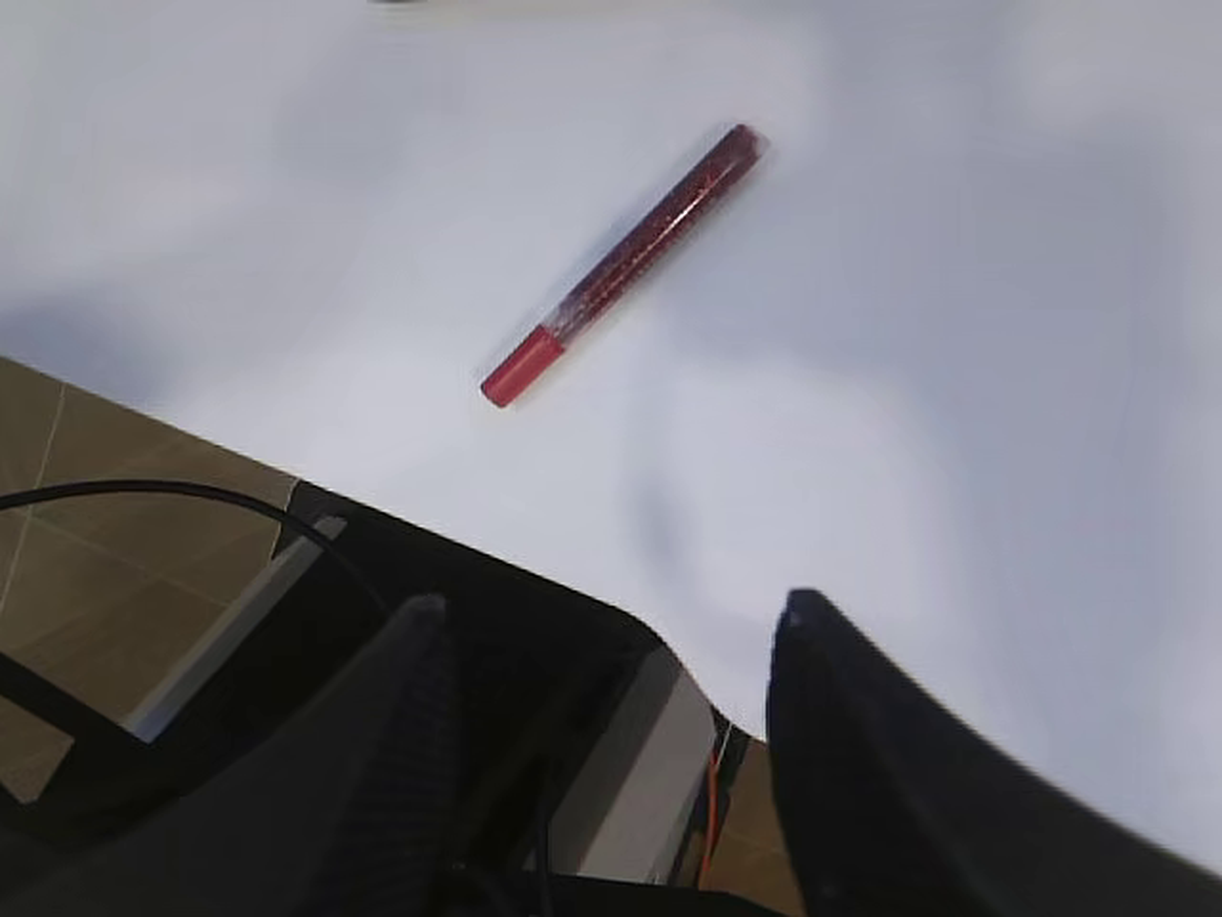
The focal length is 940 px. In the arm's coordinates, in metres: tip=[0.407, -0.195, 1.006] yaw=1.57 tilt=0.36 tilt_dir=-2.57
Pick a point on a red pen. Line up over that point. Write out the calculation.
Red pen: pixel (619, 262)
Where the gripper would land: (717, 419)
Gap right in the picture: about -0.034 m
Gap up in the picture: about 0.056 m
Picture right, in the arm's axes = (cos(yaw), sin(yaw)) = (cos(1.57), sin(1.57)) = (0.001, 1.000)
Picture up, in the arm's axes = (-sin(yaw), cos(yaw)) = (-1.000, 0.001)
Move = gap right * picture right + gap up * picture up = -0.034 * (0.001, 1.000) + 0.056 * (-1.000, 0.001) = (-0.056, -0.034) m
Target = tip + move = (0.407, -0.195) + (-0.056, -0.034) = (0.351, -0.229) m
Distance to move = sqrt((-0.056)^2 + (-0.034)^2) = 0.066 m
Already lined up (within 0.02 m)? 0.066 >= 0.02, so no
